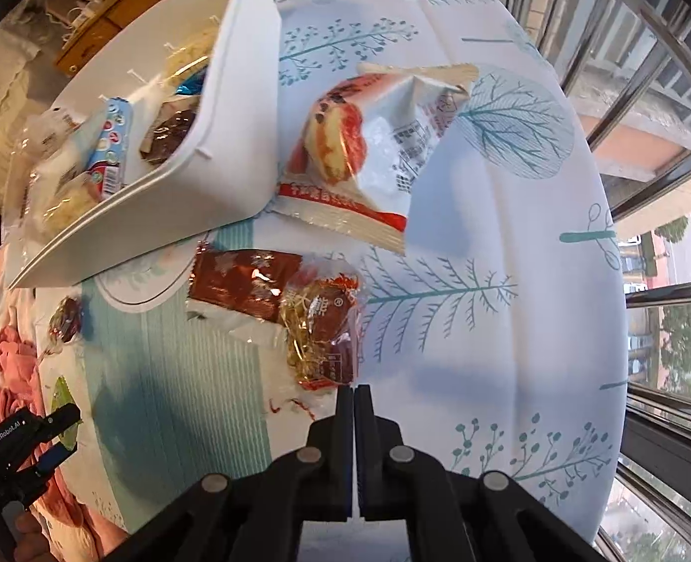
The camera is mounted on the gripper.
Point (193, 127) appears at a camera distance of 4 inches.
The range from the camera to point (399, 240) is 5 inches.
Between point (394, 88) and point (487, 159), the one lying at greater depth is point (487, 159).
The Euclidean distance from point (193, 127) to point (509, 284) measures 6 inches.
